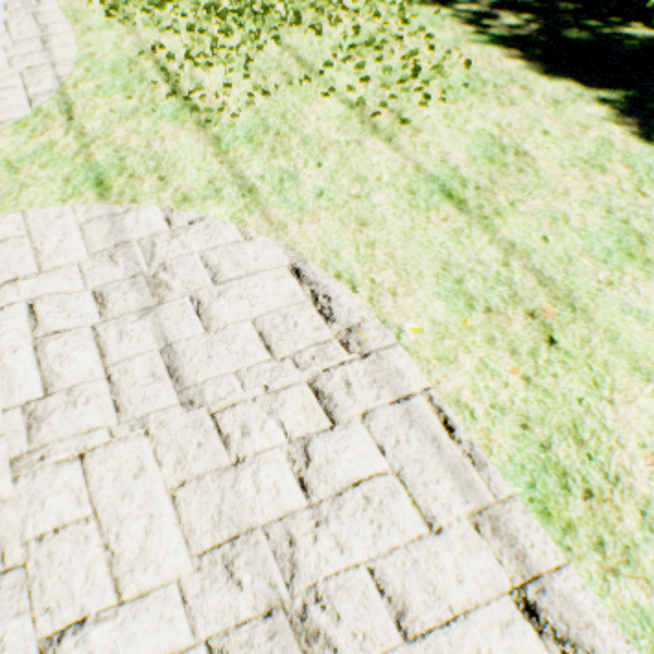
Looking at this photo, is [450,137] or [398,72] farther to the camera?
[398,72]

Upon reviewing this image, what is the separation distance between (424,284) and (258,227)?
1.38 metres

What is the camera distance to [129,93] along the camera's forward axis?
19.9 ft

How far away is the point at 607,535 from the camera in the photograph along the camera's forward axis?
3298mm

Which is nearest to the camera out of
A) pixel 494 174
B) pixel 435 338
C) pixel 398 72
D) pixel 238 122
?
pixel 435 338

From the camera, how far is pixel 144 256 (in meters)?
4.38

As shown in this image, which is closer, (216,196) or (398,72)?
(216,196)

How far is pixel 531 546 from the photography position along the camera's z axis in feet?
10.5

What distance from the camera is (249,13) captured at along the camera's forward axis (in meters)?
7.54

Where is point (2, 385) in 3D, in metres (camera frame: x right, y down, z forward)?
(-2.06, 0.37, 3.51)

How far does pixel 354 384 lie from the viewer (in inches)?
148

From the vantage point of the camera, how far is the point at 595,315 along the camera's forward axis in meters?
4.33

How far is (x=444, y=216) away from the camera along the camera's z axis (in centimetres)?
495

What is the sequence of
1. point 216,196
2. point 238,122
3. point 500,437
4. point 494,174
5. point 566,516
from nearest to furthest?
point 566,516 < point 500,437 < point 216,196 < point 494,174 < point 238,122

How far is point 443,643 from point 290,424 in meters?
1.32

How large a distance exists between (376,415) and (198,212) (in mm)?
2317

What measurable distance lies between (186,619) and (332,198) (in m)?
3.42

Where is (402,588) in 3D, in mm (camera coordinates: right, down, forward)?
(337, 1251, 2999)

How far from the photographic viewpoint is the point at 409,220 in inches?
193

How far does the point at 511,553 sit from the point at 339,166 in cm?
347

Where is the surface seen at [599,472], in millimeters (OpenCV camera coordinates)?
(1457, 784, 3533)

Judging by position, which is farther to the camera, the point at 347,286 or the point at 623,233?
the point at 623,233

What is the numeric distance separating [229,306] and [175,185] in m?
1.57
